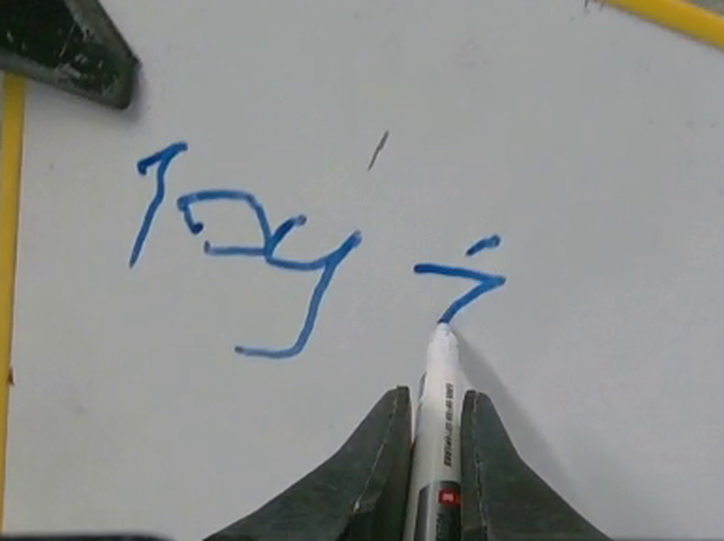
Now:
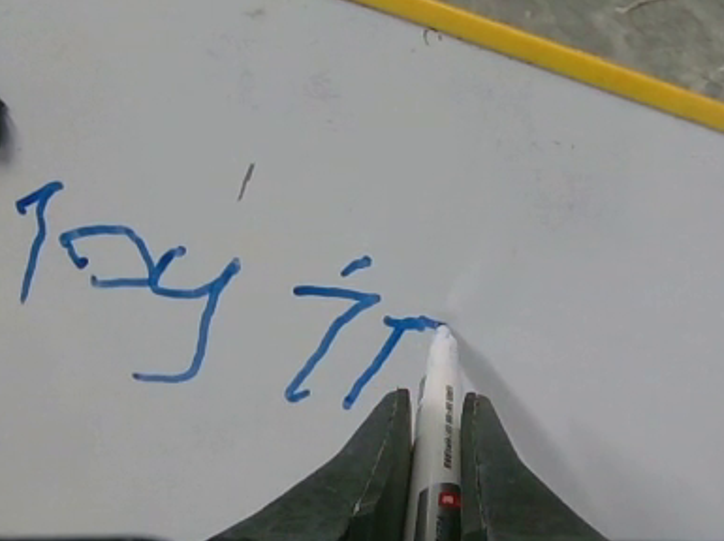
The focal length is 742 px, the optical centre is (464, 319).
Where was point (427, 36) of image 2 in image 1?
[588, 5]
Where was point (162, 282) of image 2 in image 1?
[277, 252]
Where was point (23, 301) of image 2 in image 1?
[132, 265]
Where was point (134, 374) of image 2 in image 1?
[237, 348]
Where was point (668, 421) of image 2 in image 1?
out of view
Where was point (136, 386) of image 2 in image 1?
[237, 360]
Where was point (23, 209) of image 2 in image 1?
[144, 169]
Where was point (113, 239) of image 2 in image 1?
[233, 205]
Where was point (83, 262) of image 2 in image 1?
[198, 227]
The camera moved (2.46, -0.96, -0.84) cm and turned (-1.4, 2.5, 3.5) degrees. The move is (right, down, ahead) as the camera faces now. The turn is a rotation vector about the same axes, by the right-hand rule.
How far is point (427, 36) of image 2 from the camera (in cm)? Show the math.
Match in image 1: (588, 5)
Lens distortion: small
Corrected for the turn = (588, 5) rotated by (1.4, -2.5, -3.5) degrees = (536, -21)
Shift in x = 536 - 427 = 109 px
Pixels from centre = 536 - 464 = 72 px
Depth = (focal length * move right - pixels from centre * move ahead) / shift = (742 * 2.46 - 72 * (-0.84)) / 109 = (1825.32 - (-60.48)) / 109 = 1885.8 / 109 = 17.3 cm
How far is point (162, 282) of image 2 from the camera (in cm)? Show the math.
Match in image 1: (277, 252)
Lens distortion: small
Corrected for the turn = (277, 252) rotated by (1.4, -2.5, -3.5) degrees = (237, 245)
Shift in x = 237 - 162 = 75 px
Pixels from centre = 237 - 464 = -227 px
Depth = (focal length * move right - pixels from centre * move ahead) / shift = (742 * 2.46 - (-227) * (-0.84)) / 75 = (1825.32 - 190.68) / 75 = 1634.64 / 75 = 21.8 cm
